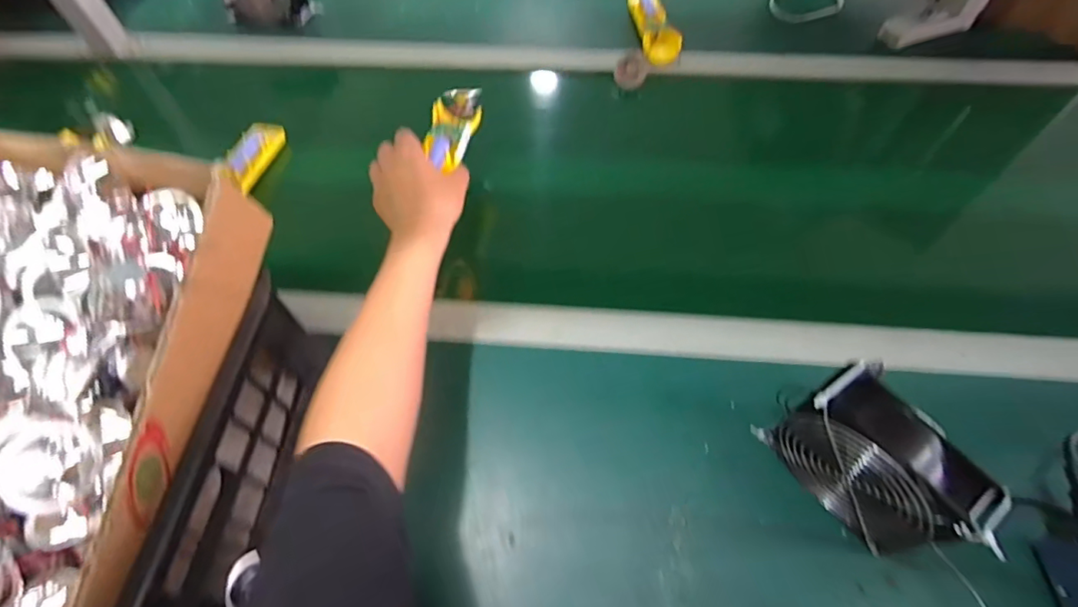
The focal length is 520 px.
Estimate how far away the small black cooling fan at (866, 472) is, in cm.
40.0
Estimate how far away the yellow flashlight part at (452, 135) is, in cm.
58.0
